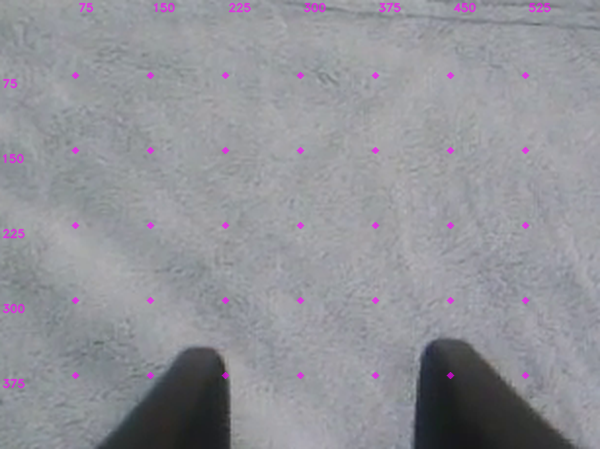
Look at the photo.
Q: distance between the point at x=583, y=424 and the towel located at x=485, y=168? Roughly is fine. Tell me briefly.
The distance is about 9 cm.
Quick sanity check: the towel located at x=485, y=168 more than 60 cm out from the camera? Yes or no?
No
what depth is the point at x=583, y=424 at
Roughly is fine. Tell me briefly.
Looks like 29 cm.
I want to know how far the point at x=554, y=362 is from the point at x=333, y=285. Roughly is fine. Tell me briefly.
Best guess: 7 cm.
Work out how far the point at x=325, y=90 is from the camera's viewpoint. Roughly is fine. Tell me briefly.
The camera is 31 cm from the point at x=325, y=90.
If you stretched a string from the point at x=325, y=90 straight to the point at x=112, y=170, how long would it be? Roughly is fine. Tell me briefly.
roughly 7 cm
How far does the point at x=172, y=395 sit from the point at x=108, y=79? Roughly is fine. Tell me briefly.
21 cm or so.
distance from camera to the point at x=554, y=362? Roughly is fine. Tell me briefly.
I'd say 29 cm.
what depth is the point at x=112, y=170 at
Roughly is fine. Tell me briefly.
The depth is 29 cm.
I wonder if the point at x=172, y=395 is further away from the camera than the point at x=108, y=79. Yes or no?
No
